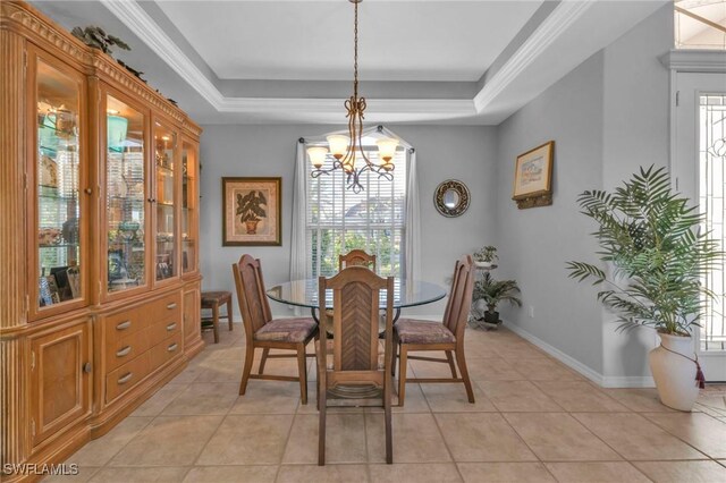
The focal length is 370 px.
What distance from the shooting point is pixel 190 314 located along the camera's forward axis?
3.43 meters

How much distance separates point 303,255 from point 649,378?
359 centimetres

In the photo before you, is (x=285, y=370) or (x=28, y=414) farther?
(x=285, y=370)

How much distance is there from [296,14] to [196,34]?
0.96 m

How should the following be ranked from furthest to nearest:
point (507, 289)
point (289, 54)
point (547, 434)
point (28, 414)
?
point (507, 289) → point (289, 54) → point (547, 434) → point (28, 414)

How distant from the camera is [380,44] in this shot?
11.1 ft

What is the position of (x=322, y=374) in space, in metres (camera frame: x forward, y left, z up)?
(1.95, 0.21, -0.71)

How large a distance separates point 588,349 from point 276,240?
3.53 metres

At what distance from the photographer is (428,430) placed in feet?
7.22

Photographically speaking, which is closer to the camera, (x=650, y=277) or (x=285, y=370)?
(x=650, y=277)

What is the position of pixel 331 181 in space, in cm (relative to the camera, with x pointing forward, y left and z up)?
(475, 41, 77)

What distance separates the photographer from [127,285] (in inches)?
96.3

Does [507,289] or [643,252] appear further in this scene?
[507,289]

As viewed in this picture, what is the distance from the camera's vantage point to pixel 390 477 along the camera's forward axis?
177 cm

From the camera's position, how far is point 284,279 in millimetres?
4723

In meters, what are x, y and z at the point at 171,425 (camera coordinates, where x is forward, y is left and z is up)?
(2.26, 1.18, -1.14)

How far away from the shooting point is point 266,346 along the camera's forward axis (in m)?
2.64

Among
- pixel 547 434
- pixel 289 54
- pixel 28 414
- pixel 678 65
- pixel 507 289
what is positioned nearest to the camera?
pixel 28 414

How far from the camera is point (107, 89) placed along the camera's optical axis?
2193 mm

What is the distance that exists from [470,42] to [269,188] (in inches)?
111

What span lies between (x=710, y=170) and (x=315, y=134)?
3.89m

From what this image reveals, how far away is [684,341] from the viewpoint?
7.86 ft

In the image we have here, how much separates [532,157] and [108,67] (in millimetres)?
3669
